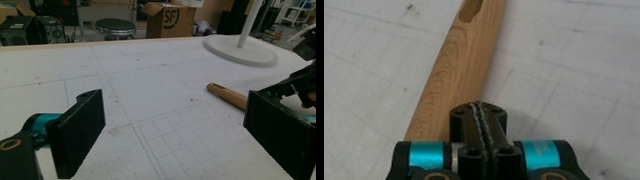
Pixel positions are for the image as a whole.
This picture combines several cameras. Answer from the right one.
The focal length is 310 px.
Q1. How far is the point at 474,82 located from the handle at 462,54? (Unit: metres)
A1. 0.010 metres

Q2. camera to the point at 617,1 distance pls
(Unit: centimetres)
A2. 11.5 centimetres

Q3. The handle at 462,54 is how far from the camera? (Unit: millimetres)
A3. 106 millimetres

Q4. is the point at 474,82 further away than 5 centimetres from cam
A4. yes

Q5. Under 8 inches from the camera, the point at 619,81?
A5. yes

